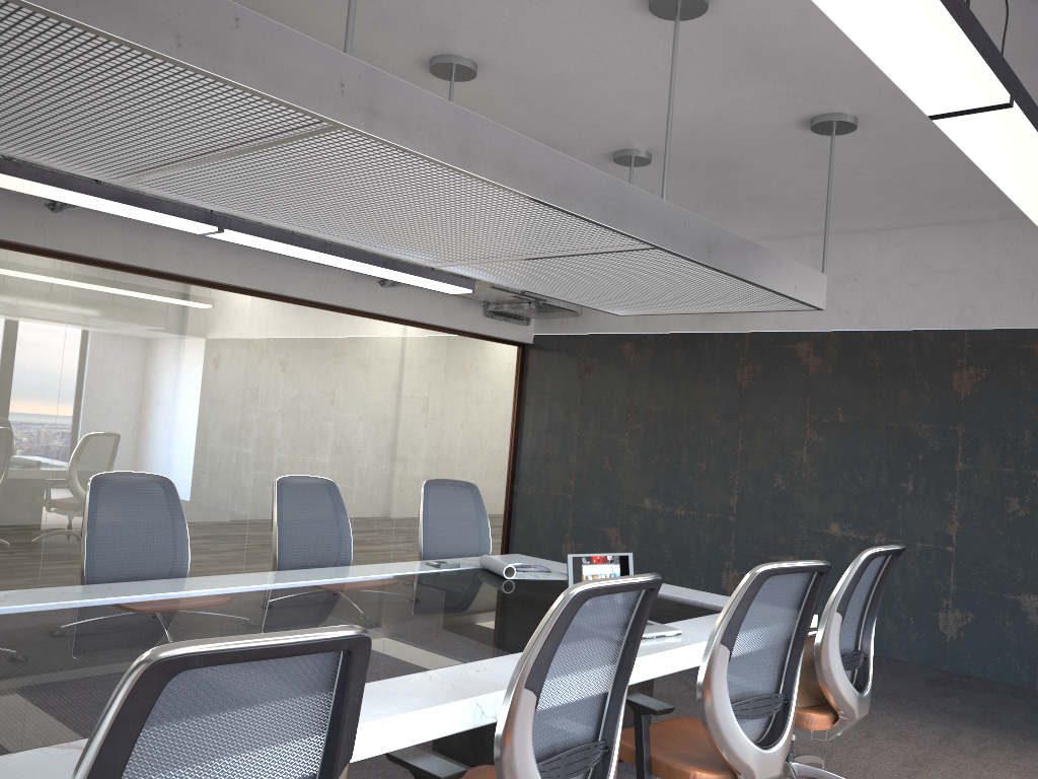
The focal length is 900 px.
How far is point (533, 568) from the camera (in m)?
4.826
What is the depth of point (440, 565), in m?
4.769
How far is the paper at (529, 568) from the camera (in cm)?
477.0
